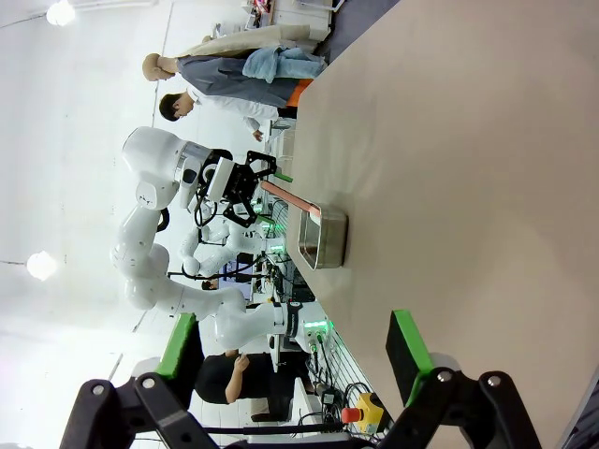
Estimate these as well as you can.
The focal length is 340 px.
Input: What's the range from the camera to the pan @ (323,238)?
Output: Roughly 24.2 inches from the viewpoint.
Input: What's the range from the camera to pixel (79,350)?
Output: Roughly 124.6 inches from the viewpoint.
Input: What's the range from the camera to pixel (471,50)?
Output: Roughly 11.4 inches from the viewpoint.
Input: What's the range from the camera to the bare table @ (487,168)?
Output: Roughly 11.0 inches from the viewpoint.
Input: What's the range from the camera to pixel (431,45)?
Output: Roughly 14.3 inches from the viewpoint.
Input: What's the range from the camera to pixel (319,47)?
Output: Roughly 175.9 inches from the viewpoint.
